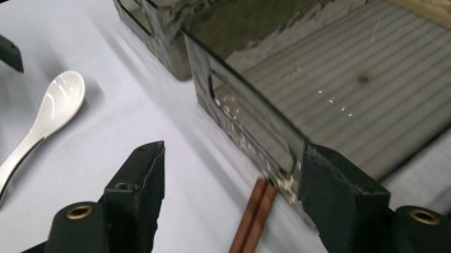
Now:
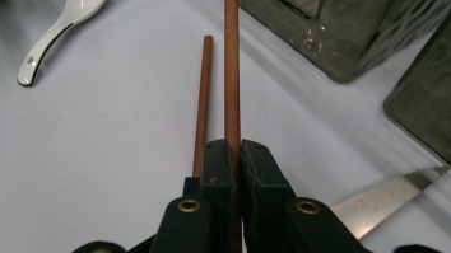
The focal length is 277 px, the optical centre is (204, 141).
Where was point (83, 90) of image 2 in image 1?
[49, 220]
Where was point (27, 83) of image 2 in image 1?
out of view
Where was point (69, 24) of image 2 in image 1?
[39, 140]
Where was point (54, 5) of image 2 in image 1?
[30, 104]
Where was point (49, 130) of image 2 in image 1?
out of view
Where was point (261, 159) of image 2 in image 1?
on the gripper
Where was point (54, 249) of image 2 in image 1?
out of view
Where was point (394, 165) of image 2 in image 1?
out of view
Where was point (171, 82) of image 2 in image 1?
hidden
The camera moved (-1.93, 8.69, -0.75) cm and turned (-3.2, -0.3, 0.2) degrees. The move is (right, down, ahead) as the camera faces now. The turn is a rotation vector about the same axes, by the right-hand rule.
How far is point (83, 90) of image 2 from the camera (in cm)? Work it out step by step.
Same point in image 1: (49, 220)
Lens distortion: small
With the camera's turn undone = (49, 220) rotated by (3.2, 0.3, -0.2) degrees = (53, 204)
Shift in y = 204 - 90 = 114 px
Pixels from centre = 204 - 141 = 63 px
Depth = (focal length * move down - pixels from centre * move ahead) / shift = (277 * 8.69 - 63 * (-0.75)) / 114 = (2407.13 - (-47.25)) / 114 = 2454.38 / 114 = 21.5 cm
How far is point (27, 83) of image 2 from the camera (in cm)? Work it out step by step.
Same point in image 1: out of view, so can't triangulate
Estimated depth ≈ 22.0 cm
